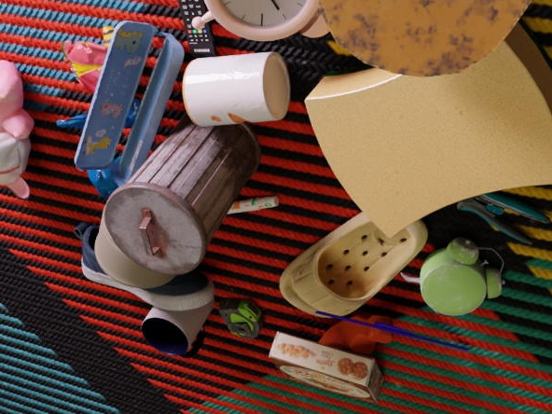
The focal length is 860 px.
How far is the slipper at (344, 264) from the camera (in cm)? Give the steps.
Opposite edges: (305, 311), (420, 219)
Real span across the line of sight ≈ 19.4 cm
Span in the image = sqrt((420 - 305)^2 + (311 - 219)^2) = 147 px
Distance from the camera = focal length * real span / span in the image = 860 * 19.4 / 147 = 113.5 cm
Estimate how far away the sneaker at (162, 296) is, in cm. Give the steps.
Opposite edges: (74, 232), (214, 295)
Real span across the line of sight ≈ 22.8 cm
Span in the image = sqrt((214 - 74)^2 + (295 - 232)^2) = 154 px
Distance from the camera = focal length * real span / span in the image = 860 * 22.8 / 154 = 127.3 cm
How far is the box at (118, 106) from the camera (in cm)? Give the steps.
Opposite edges: (155, 27), (99, 191)
Real span across the line of sight ≈ 21.6 cm
Span in the image = sqrt((155 - 99)^2 + (191 - 27)^2) = 173 px
Distance from the camera = focal length * real span / span in the image = 860 * 21.6 / 173 = 107.4 cm
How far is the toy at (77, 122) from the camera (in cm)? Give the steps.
Opposite edges: (136, 99), (102, 197)
Real span across the line of sight ≈ 14.3 cm
Span in the image = sqrt((136 - 102)^2 + (197 - 99)^2) = 104 px
Distance from the camera = focal length * real span / span in the image = 860 * 14.3 / 104 = 118.2 cm
